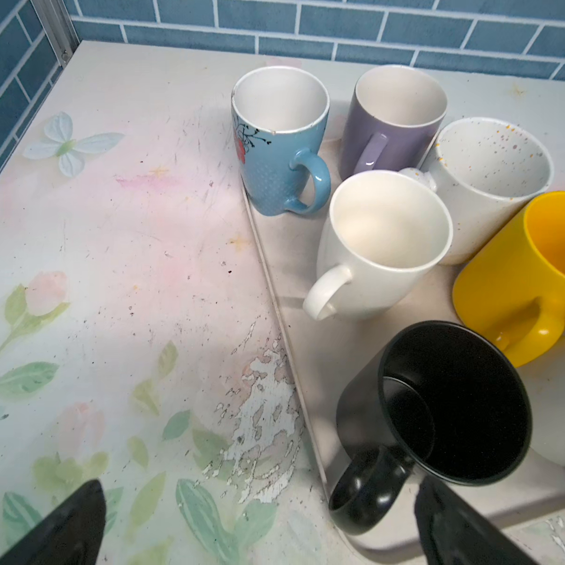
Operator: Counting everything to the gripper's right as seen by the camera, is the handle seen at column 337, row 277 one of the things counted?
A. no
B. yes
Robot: B
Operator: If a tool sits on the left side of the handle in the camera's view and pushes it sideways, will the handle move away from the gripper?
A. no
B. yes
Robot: B
